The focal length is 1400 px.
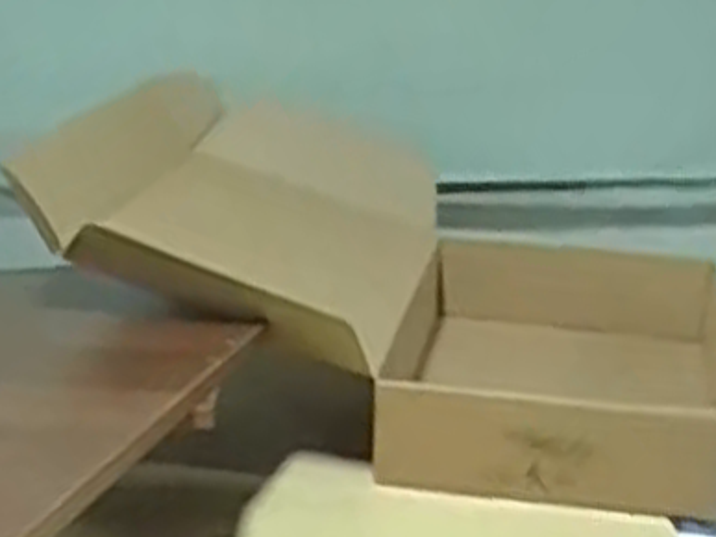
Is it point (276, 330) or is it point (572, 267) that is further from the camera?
point (572, 267)

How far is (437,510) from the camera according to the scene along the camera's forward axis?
3.310 ft

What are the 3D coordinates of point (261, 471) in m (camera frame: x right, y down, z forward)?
(-0.072, 0.151, 1.036)

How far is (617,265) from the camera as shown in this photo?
1.349 m

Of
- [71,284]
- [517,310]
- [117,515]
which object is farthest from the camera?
[517,310]

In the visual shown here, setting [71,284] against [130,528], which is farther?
[71,284]

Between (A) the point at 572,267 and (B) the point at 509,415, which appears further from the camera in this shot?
(A) the point at 572,267

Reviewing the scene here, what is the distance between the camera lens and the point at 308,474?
1.038 meters

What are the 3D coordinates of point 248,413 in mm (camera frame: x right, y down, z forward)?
(-79, 105, 1001)

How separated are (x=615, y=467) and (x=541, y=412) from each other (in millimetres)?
83

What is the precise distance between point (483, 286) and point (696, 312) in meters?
0.199

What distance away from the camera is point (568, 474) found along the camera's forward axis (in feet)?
3.365

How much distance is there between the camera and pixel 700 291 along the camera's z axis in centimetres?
132.3

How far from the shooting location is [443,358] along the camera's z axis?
4.169 ft

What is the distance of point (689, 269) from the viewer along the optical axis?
52.50 inches

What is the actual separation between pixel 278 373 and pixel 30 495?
0.254 metres

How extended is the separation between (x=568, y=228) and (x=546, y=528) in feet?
2.097

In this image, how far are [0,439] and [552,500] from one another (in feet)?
1.373

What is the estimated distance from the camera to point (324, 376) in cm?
101.5

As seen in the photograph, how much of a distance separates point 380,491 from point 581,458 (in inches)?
5.88

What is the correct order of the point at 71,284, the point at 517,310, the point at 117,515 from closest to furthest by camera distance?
the point at 117,515
the point at 71,284
the point at 517,310

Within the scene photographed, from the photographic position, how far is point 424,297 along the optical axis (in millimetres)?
1285

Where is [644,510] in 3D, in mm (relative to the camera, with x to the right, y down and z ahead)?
(215, 182, 1051)
